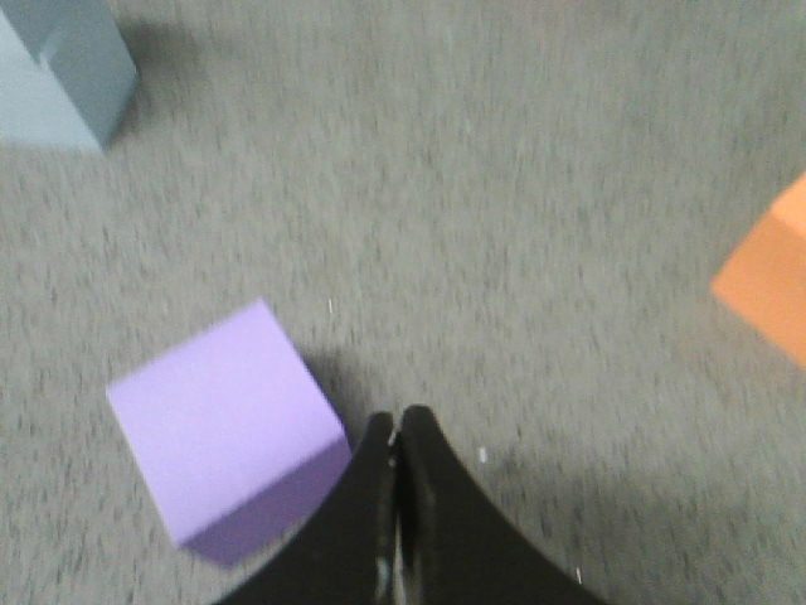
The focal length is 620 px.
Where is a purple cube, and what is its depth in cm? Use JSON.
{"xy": [236, 437], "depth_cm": 20.5}
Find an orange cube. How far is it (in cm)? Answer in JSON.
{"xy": [760, 282], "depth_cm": 27.0}
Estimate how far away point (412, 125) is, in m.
0.350
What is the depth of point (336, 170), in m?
0.335
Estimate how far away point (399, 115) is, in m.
0.354
